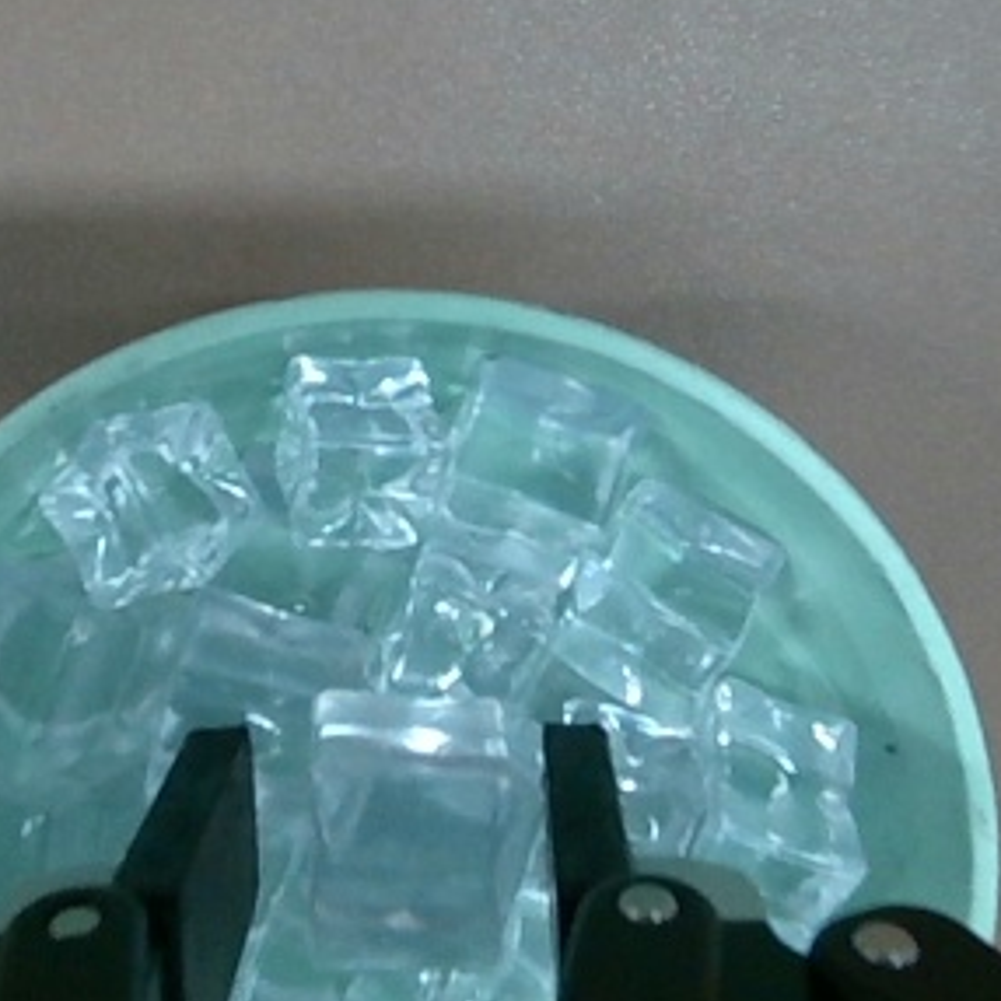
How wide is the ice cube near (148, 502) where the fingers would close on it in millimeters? From the image, the width of the ice cube near (148, 502) is estimated at 23 millimeters.
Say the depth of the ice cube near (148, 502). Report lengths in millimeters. The ice cube near (148, 502) lies at roughly 164 millimeters from the camera.
